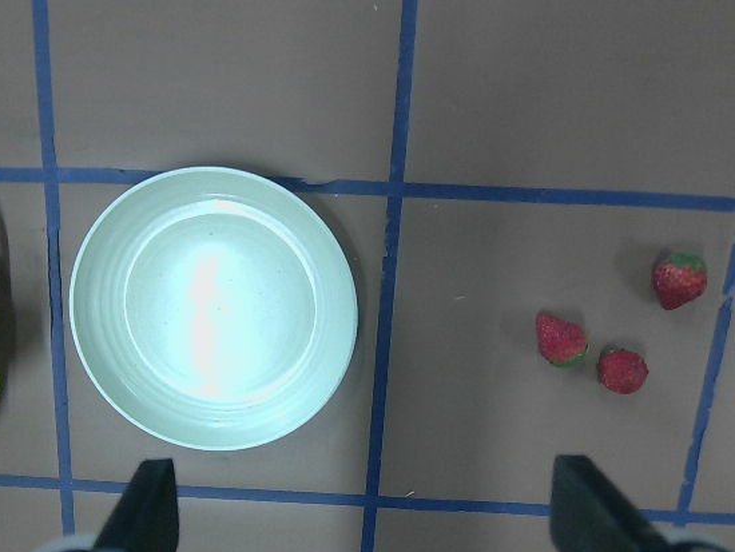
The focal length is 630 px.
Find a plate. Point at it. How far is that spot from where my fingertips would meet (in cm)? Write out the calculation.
Where the fingertips would meet: pixel (362, 470), depth ≈ 15.9 cm
Plate: pixel (214, 304), depth ≈ 43.8 cm
Ahead = object depth - fingertip depth = 43.8 - 15.9 = 27.9 cm
Right of the fingertips ≈ -8.4 cm
Down from the fingertips ≈ -4.9 cm
Total distance = sqrt(ahead^2 + right^2 + down^2) = sqrt(27.9^2 + (-8.4)^2 + (-4.9)^2) = 29.5 cm
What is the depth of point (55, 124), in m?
0.42
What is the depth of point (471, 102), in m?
0.41
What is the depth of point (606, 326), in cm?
44.5
